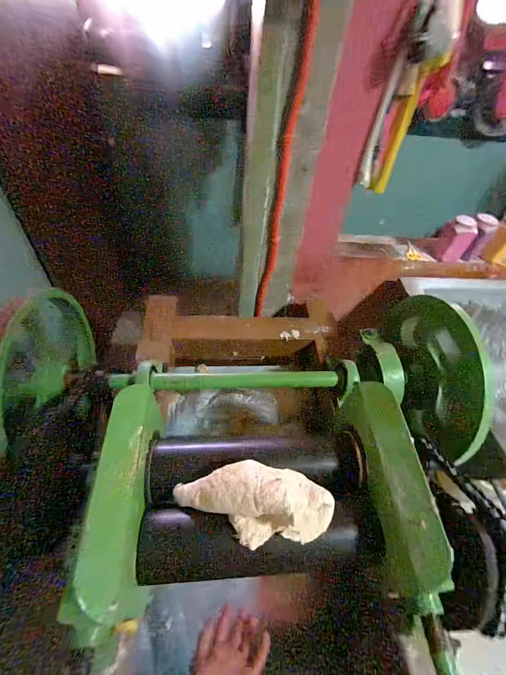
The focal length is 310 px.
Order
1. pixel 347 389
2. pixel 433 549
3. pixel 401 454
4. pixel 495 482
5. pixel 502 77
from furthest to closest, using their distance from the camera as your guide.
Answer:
pixel 502 77 → pixel 495 482 → pixel 347 389 → pixel 401 454 → pixel 433 549

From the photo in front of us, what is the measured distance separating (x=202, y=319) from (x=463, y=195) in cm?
178.2

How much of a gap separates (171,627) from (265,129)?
125.2 centimetres

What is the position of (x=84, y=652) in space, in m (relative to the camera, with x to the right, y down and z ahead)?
(-0.244, 0.456, 0.449)

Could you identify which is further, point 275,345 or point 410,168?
point 410,168

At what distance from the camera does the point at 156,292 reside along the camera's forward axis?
3.434 feet

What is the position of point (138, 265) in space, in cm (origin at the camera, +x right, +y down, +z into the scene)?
(-37.8, -23.6, 102.4)

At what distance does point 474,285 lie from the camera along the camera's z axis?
114.2cm

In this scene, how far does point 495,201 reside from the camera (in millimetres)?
1761

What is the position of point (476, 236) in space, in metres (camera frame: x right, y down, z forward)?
(0.744, -0.335, 1.034)

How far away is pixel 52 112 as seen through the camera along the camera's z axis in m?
1.07

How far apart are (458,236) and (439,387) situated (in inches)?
22.07

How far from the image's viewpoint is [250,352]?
3.433 feet

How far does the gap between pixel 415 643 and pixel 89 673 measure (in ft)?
1.74

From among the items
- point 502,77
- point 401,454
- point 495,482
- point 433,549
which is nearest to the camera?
point 433,549

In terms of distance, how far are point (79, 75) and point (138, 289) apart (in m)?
0.91

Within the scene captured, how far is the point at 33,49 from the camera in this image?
100.9 cm

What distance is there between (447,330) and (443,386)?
142mm

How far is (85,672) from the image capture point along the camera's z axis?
17.42 inches

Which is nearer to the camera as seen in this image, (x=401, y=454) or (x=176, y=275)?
(x=401, y=454)

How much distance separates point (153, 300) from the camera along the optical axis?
1.03 metres

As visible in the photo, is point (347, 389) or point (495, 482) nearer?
point (347, 389)

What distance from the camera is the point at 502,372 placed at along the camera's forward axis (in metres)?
1.28
